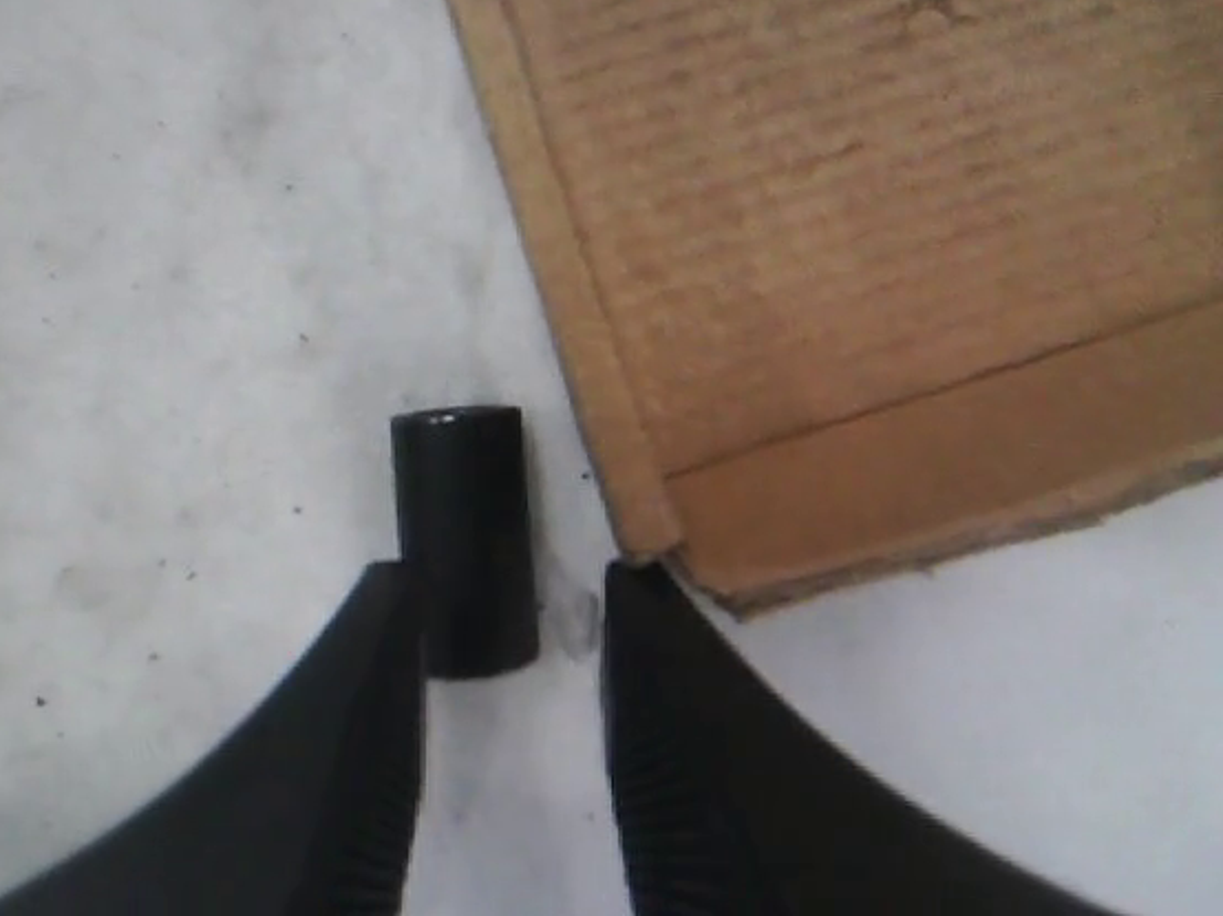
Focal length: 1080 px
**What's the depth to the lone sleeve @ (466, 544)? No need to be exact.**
14 centimetres

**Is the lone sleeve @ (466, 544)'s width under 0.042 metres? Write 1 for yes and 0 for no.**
1

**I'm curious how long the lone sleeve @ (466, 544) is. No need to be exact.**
3 centimetres

